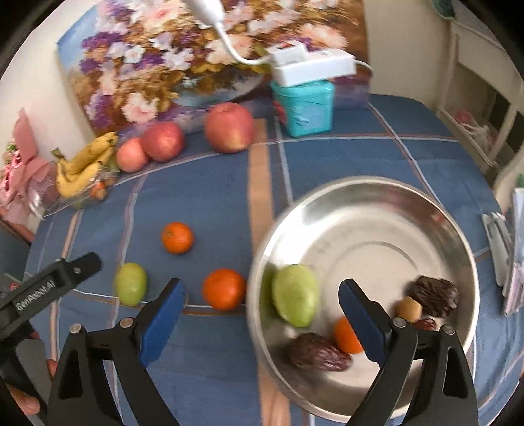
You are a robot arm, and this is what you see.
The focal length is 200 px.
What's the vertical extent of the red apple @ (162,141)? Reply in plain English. As it sits, the red apple @ (162,141) is 5.4cm tall.
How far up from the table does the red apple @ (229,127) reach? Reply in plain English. As it sits, the red apple @ (229,127) is 6.1cm tall.
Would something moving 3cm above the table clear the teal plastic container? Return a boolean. False
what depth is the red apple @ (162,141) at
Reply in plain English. Relative to the camera, the red apple @ (162,141) sits at a depth of 28.5cm.
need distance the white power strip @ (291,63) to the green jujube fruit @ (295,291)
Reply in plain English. Going straight from the white power strip @ (291,63) to the green jujube fruit @ (295,291) covers 26.2cm.
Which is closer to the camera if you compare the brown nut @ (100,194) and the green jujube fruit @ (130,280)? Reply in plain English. Depth-wise, of the brown nut @ (100,194) and the green jujube fruit @ (130,280), the nearer is the green jujube fruit.
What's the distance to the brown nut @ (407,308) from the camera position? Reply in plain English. Looking through the camera, the brown nut @ (407,308) is about 13.2cm away.
